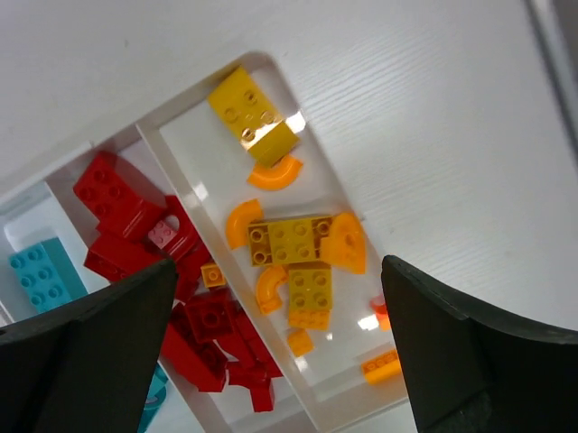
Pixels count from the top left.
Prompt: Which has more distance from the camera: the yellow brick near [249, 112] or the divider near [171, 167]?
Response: divider

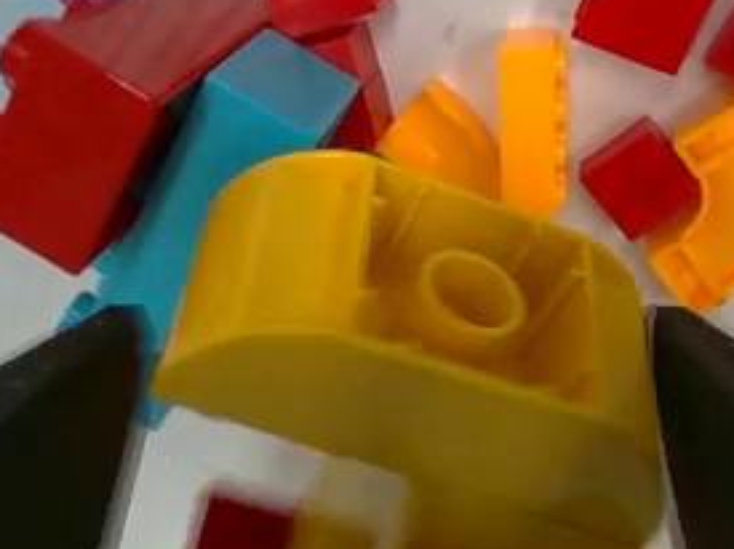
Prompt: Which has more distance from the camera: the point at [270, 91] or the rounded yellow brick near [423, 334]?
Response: point at [270, 91]

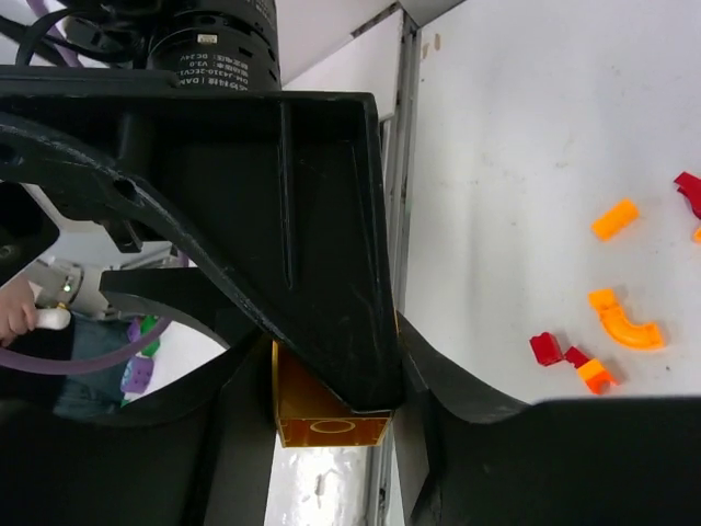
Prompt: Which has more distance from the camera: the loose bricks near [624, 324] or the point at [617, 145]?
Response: point at [617, 145]

